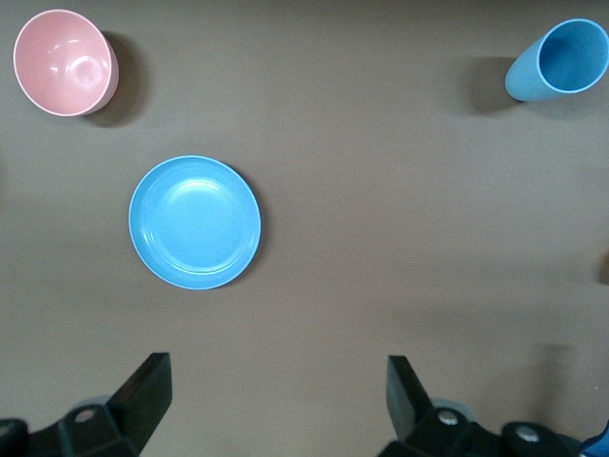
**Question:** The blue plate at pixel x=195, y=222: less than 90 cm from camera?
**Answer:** yes

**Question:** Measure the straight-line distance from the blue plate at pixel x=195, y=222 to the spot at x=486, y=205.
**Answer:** approx 43.1 cm

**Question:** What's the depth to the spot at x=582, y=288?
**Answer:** Its depth is about 53.8 cm.

